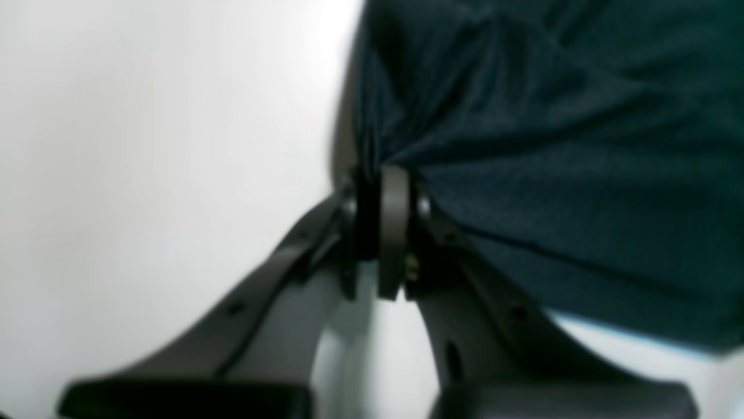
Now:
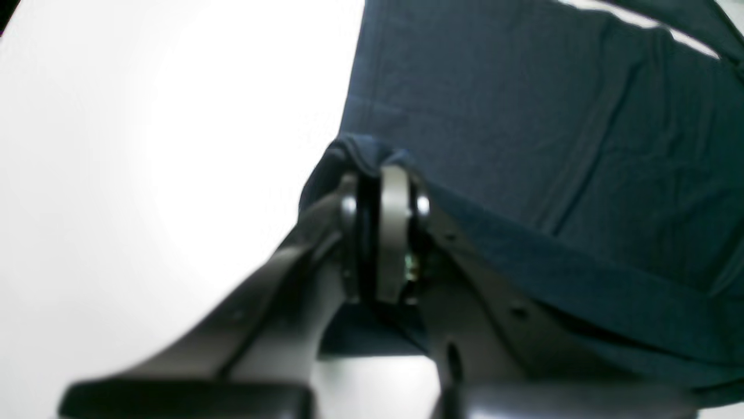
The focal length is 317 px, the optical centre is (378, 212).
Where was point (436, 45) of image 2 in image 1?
out of view
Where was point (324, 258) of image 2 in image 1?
on the gripper
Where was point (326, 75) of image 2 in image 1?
out of view
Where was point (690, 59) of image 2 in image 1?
out of view
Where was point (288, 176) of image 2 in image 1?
out of view
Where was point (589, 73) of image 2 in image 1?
out of view
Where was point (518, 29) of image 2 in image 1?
out of view
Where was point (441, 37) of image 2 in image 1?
out of view
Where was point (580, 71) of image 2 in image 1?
out of view
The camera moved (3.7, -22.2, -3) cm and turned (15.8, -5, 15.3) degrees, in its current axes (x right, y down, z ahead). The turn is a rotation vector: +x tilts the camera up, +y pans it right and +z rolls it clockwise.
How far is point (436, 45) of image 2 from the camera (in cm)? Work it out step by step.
In image 1: out of view, so can't triangulate
Depth ≈ 26.2 cm
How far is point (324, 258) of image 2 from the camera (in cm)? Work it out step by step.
In image 1: it moves with the camera, so can't triangulate
Depth ≈ 8.2 cm
